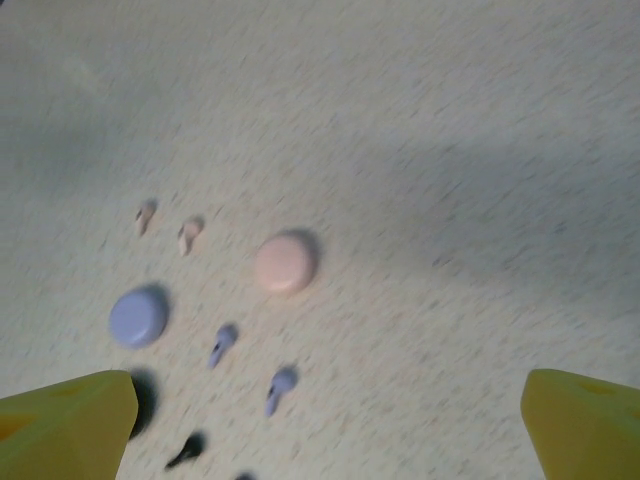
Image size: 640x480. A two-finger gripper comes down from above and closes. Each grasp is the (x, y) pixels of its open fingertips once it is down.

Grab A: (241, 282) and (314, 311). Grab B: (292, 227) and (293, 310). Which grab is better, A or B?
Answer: B

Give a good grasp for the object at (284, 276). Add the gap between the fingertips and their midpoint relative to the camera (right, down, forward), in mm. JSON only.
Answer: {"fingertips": [[260, 301], [314, 234]], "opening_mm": 69, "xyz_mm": [-27, 19, 314]}

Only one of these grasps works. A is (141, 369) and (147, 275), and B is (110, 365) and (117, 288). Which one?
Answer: A

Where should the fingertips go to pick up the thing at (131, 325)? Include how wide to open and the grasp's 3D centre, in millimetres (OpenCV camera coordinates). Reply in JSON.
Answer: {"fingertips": [[129, 360], [156, 281]], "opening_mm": 69, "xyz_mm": [-153, 65, 335]}

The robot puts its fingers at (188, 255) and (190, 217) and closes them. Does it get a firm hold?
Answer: No

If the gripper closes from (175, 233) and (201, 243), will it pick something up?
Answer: Yes

